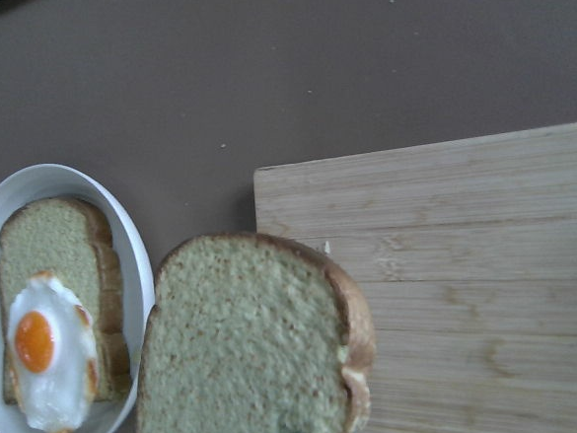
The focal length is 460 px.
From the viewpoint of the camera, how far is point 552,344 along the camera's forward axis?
18.7 centimetres

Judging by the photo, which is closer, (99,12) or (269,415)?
(269,415)

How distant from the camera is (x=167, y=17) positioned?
0.313 metres

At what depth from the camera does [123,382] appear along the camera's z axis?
29.5 centimetres

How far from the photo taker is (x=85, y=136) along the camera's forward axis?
1.117ft

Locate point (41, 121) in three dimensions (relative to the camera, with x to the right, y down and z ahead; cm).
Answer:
(-19.9, -7.6, 36.3)

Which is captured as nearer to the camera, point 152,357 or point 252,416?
point 252,416

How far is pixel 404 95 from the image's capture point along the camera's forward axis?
0.239 meters

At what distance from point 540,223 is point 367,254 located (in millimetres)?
75

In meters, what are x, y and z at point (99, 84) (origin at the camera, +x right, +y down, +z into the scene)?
(-0.141, -0.099, 0.337)

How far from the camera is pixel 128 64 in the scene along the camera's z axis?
12.80 inches

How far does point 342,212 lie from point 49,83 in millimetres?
276

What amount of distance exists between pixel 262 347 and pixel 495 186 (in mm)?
127

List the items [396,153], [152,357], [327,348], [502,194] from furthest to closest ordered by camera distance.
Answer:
[396,153] > [502,194] > [152,357] > [327,348]

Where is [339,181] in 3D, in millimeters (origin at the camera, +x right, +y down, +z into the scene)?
(26, -18, 233)

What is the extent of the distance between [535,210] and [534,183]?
0.011 meters

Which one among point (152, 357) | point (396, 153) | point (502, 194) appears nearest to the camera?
point (152, 357)

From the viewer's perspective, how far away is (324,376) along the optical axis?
130 millimetres

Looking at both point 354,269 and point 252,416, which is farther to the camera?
point 354,269

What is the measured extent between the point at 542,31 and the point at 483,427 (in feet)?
0.593

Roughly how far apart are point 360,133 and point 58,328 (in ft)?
0.766

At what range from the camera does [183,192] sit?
29.7 cm

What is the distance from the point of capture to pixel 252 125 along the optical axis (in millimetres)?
278
